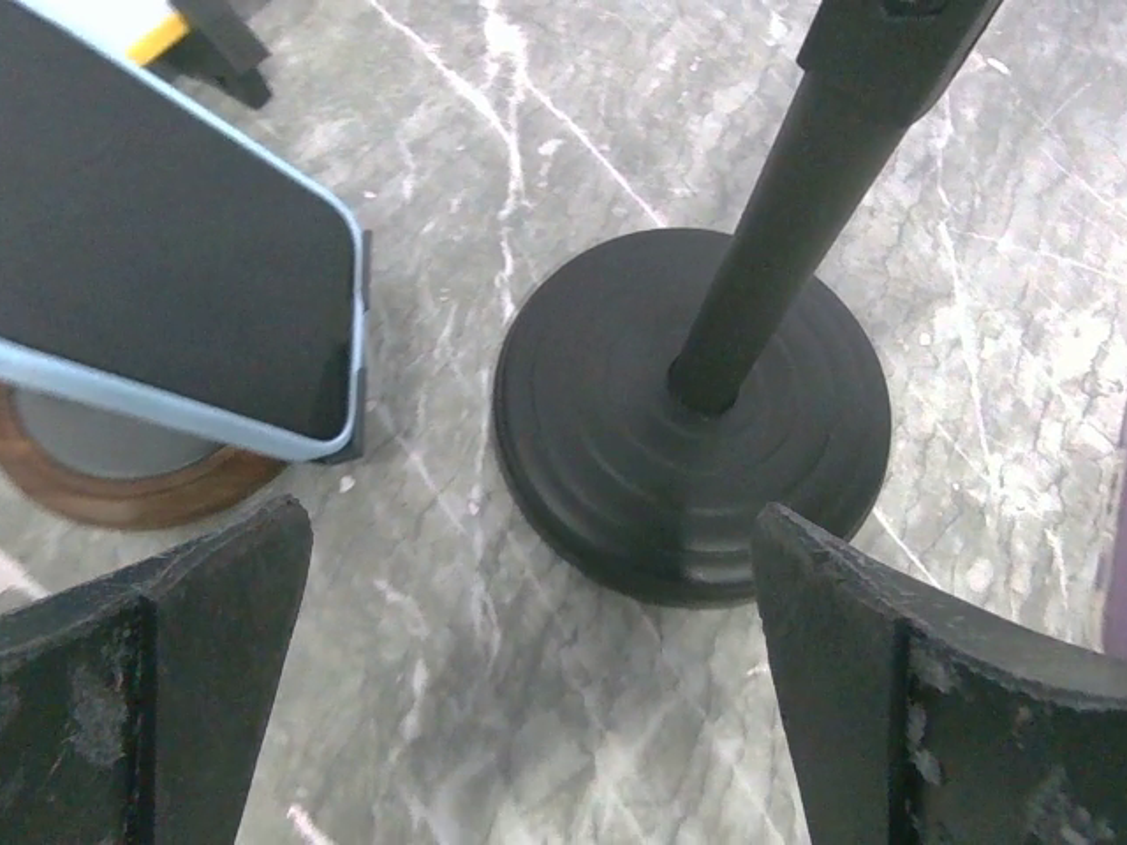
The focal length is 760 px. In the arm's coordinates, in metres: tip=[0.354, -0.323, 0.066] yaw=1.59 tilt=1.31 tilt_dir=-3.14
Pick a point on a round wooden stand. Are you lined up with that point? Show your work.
Round wooden stand: at (129, 476)
Where the gripper would land if it went straight down: (527, 582)
Gap right in the picture ≈ -0.105 m
Gap up in the picture ≈ 0.023 m
Picture right, in the arm's axes = (cos(yaw), sin(yaw)) = (cos(1.59), sin(1.59)) = (-0.019, 1.000)
Picture up, in the arm's axes = (-sin(yaw), cos(yaw)) = (-1.000, -0.019)
Move = gap right × picture right + gap up × picture up = -0.105 × (-0.019, 1.000) + 0.023 × (-1.000, -0.019) = (-0.021, -0.105) m
Goal = tip + move = (0.354, -0.323) + (-0.021, -0.105) = (0.333, -0.428) m
Length of the move = √((-0.021)² + (-0.105)²) = 0.107 m
Lined up (within 0.02 m)? 0.107 ≥ 0.02, so no
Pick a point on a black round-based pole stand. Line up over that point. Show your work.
Black round-based pole stand: at (694, 388)
Where the gripper would land if it went straight down: (527, 582)
Gap right in the picture ≈ 0.041 m
Gap up in the picture ≈ 0.043 m
Picture right, in the arm's axes = (cos(yaw), sin(yaw)) = (cos(1.59), sin(1.59)) = (-0.019, 1.000)
Picture up, in the arm's axes = (-sin(yaw), cos(yaw)) = (-1.000, -0.019)
Move = gap right × picture right + gap up × picture up = 0.041 × (-0.019, 1.000) + 0.043 × (-1.000, -0.019) = (-0.044, 0.040) m
Goal = tip + move = (0.354, -0.323) + (-0.044, 0.040) = (0.310, -0.283) m
Length of the move = √((-0.044)² + 0.040²) = 0.059 m
Already lined up (within 0.02 m)? 0.059 ≥ 0.02, so no
